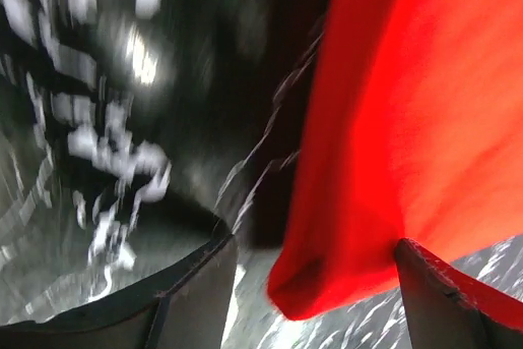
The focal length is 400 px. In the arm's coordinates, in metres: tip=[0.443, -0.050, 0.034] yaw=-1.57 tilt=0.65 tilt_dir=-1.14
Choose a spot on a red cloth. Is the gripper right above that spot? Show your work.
Red cloth: at (478, 96)
Spot straight below the gripper: (313, 245)
Gap right in the image ≈ 0.081 m
Gap up in the image ≈ 0.042 m
Image right, in the arm's axes = (cos(yaw), sin(yaw)) = (cos(-1.57), sin(-1.57)) = (0.001, -1.000)
Image up, in the arm's axes = (-sin(yaw), cos(yaw)) = (1.000, 0.001)
Move = gap right × image right + gap up × image up = 0.081 × (0.001, -1.000) + 0.042 × (1.000, 0.001) = (0.042, -0.081) m
New position = tip + move = (0.443, -0.050) + (0.042, -0.081) = (0.485, -0.131) m
Length of the move = √(0.042² + (-0.081)²) = 0.091 m
Lined up (within 0.02 m)? 0.091 ≥ 0.02, so no
